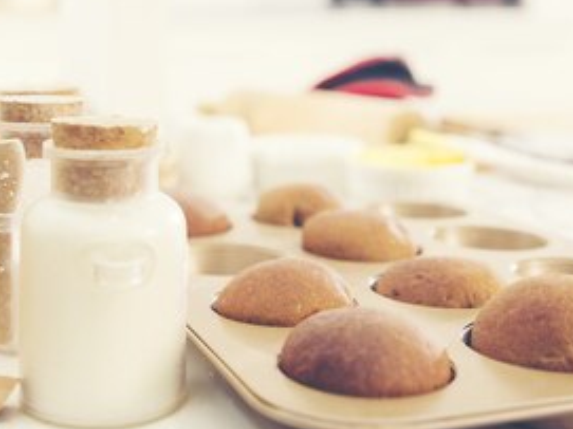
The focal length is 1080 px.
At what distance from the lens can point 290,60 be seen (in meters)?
3.34

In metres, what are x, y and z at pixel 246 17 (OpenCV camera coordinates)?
(-0.12, -0.60, 3.26)

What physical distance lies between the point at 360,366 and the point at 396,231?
12.5 inches

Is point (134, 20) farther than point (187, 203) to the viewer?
Yes

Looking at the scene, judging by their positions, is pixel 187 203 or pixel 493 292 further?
pixel 187 203

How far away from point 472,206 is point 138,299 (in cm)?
67

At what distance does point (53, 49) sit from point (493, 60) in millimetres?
1497

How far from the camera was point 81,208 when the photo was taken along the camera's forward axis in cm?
54

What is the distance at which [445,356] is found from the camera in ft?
1.89

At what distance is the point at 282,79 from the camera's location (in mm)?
3330

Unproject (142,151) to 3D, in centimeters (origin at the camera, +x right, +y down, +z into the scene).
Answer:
(-7, -3, 54)

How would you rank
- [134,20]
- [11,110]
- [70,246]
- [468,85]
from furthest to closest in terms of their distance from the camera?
[468,85] → [134,20] → [11,110] → [70,246]

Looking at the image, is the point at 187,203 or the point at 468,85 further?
the point at 468,85

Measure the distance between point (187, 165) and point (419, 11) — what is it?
2420 millimetres

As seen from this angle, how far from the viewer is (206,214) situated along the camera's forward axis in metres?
0.90

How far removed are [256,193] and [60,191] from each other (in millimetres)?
693

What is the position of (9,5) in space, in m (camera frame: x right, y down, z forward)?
(-0.83, -0.63, 3.16)

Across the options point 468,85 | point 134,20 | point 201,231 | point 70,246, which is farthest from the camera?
point 468,85

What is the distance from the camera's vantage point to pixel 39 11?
311 centimetres

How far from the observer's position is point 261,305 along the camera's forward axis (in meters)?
0.65

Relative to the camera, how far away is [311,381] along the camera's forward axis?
21.5 inches

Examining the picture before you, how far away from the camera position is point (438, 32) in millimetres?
3547
